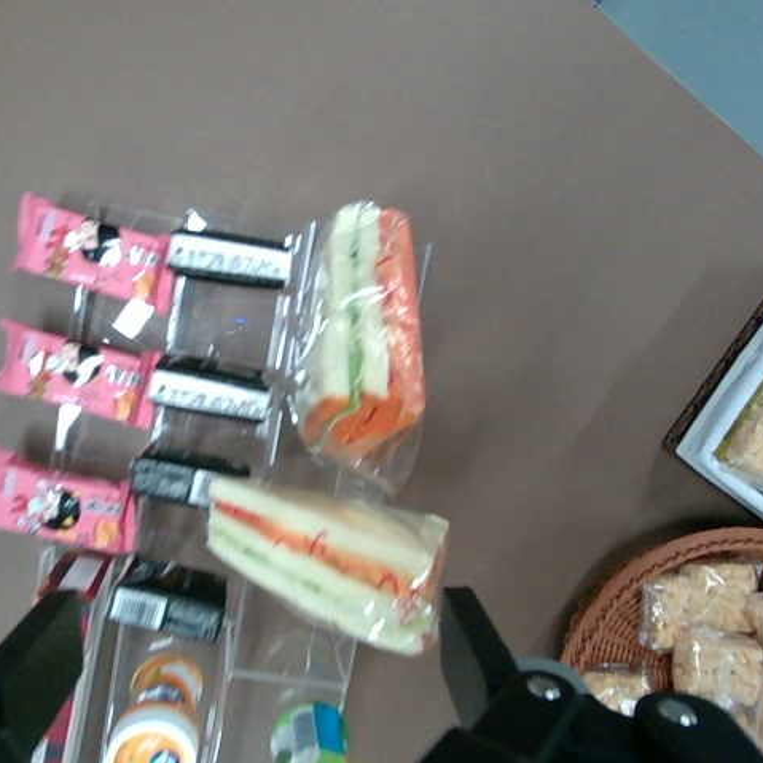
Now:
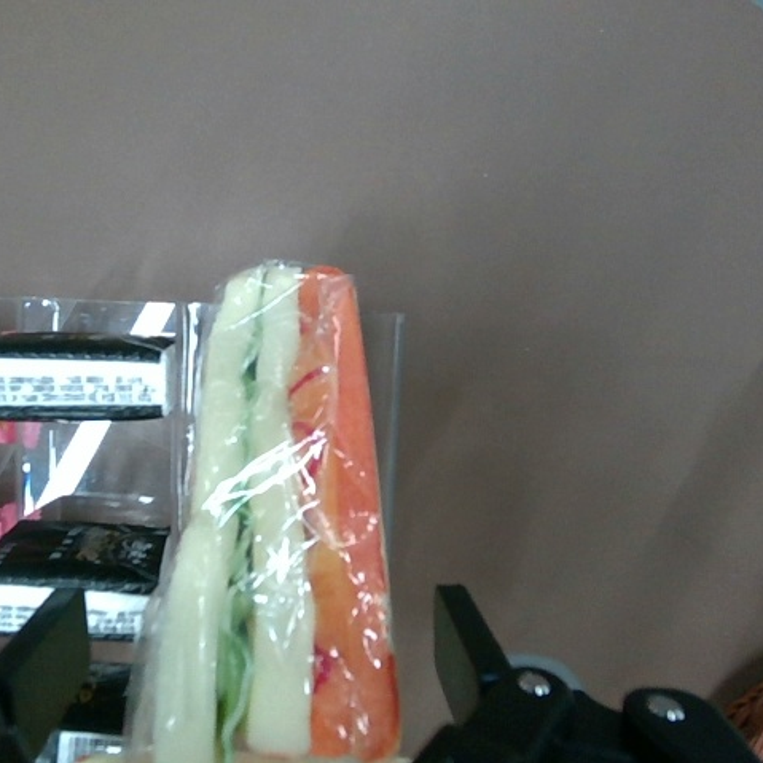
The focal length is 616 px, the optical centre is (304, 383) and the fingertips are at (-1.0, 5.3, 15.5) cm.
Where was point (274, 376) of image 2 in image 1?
[368, 257]
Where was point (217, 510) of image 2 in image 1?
[344, 308]
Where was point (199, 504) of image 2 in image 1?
[335, 307]
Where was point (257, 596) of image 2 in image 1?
[365, 342]
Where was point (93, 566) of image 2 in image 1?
[226, 374]
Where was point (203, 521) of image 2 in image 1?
[337, 313]
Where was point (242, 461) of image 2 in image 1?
[354, 293]
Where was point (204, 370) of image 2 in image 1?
[326, 254]
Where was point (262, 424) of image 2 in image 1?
[363, 277]
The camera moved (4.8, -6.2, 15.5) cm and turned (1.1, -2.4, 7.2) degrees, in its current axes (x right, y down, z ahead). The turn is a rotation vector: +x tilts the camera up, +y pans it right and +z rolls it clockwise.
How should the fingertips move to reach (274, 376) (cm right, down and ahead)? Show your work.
Same point in image 1: (368, 257)
Lens distortion: small
With the camera's turn undone = (368, 257) rotated by (-1.1, 2.4, -7.2) degrees = (378, 260)
Parallax in y = 260 - 376 = -116 px
Pixels from centre = 260 - 383 = -123 px
Depth = (focal length · move down - pixels from centre · move ahead) / parallax = (616 · (-6.2) - (-123) · 15.5) / (-116) = (-3819.2 - (-1906.5)) / (-116) = -1912.7 / (-116) = 16.5 cm
Right of the camera = (x - centre x) · depth / focal length = (274 - 304) · 16.5 / 616 = -0.8 cm
Down from the camera = (y - centre y) · depth / focal length = (376 - 383) · 16.5 / 616 = -0.2 cm
From the fingertips = (right, down, depth) - fingertips = (-0.8, -0.2, 16.5) - (-1.0, 5.3, 15.5) = (0.2, -5.5, 1.0) cm
Between the fingers? no
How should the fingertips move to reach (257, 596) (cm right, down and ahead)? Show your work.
Same point in image 1: (365, 342)
Lens distortion: small
With the camera's turn undone = (365, 342) rotated by (-1.1, 2.4, -7.2) degrees = (386, 345)
Parallax in y = 345 - 596 = -251 px
Pixels from centre = 345 - 383 = -38 px
Depth = (focal length · move down - pixels from centre · move ahead) / parallax = (616 · (-6.2) - (-38) · 15.5) / (-251) = (-3819.2 - (-589)) / (-251) = -3230.2 / (-251) = 12.9 cm
Right of the camera = (x - centre x) · depth / focal length = (257 - 304) · 12.9 / 616 = -1.0 cm
Down from the camera = (y - centre y) · depth / focal length = (596 - 383) · 12.9 / 616 = 4.5 cm
From the fingertips = (right, down, depth) - fingertips = (-1.0, 4.5, 12.9) - (-1.0, 5.3, 15.5) = (0.0, -0.8, -2.6) cm
Between the fingers? maybe
